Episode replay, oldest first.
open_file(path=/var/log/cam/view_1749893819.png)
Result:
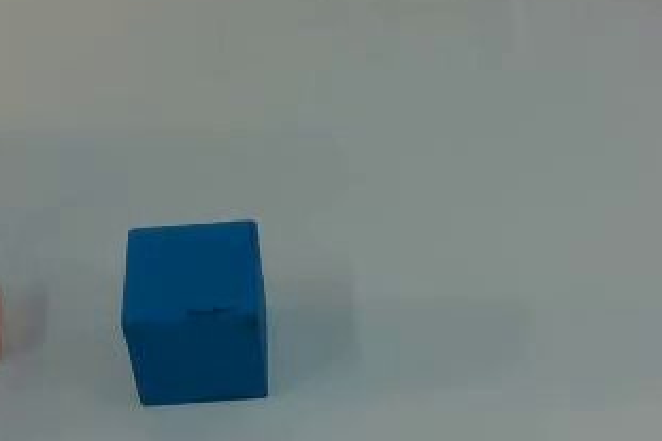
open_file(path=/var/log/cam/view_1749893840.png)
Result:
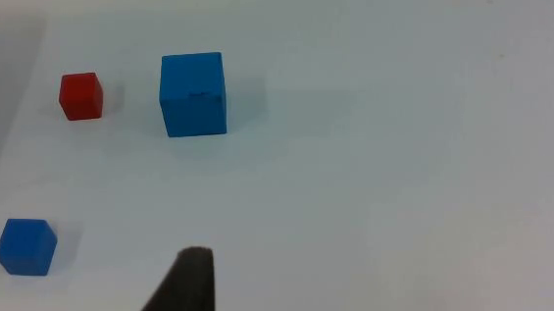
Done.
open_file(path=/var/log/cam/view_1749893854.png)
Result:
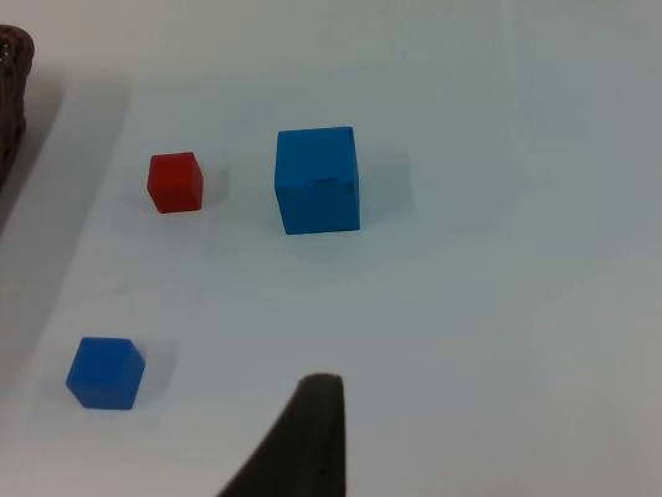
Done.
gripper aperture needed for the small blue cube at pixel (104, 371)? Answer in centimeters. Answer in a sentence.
I'd put it at 4.0cm.

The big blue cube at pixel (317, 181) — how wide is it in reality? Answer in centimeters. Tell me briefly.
Maybe 5.2cm.

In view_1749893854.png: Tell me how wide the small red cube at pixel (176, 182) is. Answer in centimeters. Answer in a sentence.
My estimate is 3.7cm.

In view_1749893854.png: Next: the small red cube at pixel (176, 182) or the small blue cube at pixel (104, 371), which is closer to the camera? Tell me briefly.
The small blue cube, it seems.

